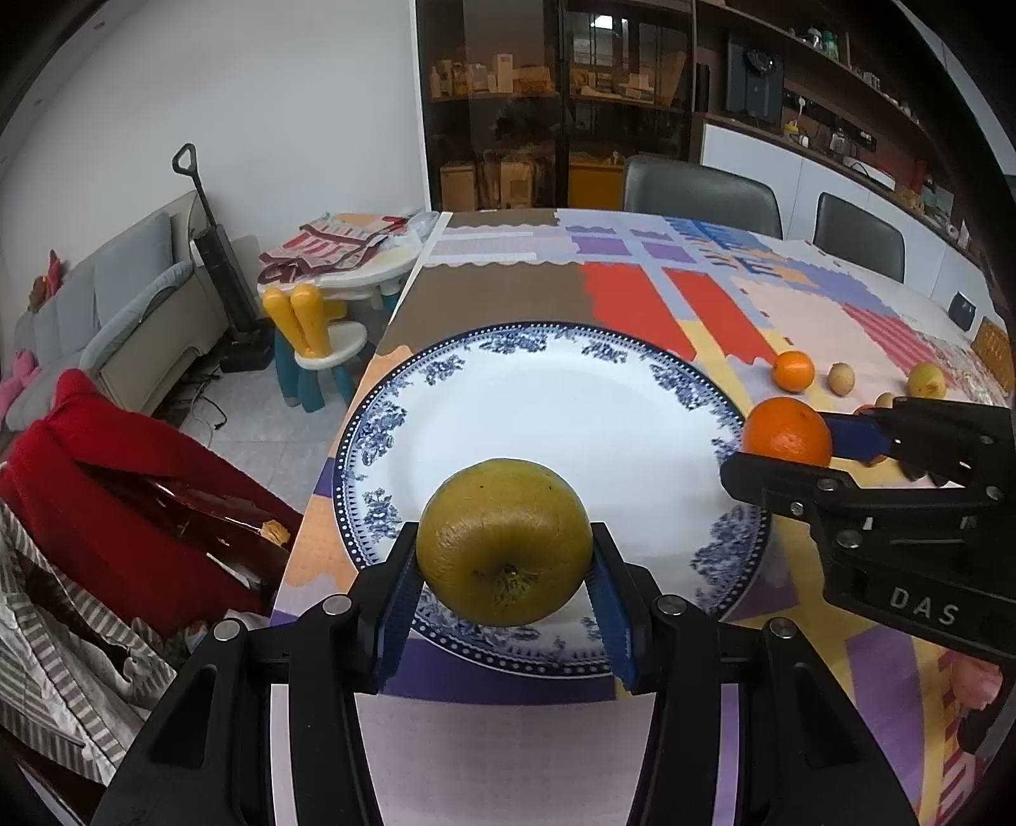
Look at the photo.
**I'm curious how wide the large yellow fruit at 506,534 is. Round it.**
0.04 m

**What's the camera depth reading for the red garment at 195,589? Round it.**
0.25 m

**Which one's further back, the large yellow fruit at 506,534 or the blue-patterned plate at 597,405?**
The blue-patterned plate

